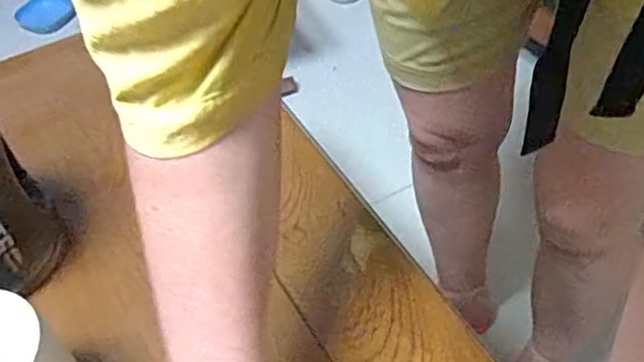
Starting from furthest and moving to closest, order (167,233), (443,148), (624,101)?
(443,148)
(624,101)
(167,233)

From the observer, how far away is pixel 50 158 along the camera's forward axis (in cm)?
63.3

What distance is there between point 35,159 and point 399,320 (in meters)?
0.397

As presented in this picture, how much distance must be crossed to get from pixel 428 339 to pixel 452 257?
0.388 meters

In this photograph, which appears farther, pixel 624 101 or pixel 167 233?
pixel 624 101

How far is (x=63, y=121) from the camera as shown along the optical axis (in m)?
0.665

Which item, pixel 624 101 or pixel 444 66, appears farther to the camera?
pixel 444 66

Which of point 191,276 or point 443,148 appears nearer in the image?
point 191,276

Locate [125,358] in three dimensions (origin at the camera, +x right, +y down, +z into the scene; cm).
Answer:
(-15.6, 14.1, 49.3)

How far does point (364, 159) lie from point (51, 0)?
1.109 meters

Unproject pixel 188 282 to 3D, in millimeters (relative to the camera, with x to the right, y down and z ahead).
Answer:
(-69, 53, 321)

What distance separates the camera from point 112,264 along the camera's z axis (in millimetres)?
563

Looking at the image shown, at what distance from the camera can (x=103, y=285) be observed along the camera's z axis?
21.45 inches

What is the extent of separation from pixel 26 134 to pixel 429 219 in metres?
0.515

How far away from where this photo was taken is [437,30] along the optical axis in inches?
23.64

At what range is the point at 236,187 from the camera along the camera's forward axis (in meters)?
0.317

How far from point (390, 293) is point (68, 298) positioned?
275 millimetres

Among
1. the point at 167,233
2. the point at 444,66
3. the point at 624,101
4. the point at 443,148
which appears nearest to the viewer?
the point at 167,233

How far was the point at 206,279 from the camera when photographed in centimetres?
31.8

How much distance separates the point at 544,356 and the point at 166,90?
723 mm

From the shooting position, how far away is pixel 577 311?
2.582 feet

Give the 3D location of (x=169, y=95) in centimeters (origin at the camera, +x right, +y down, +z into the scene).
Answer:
(-7.2, -4.0, 29.4)

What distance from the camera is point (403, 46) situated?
637 millimetres
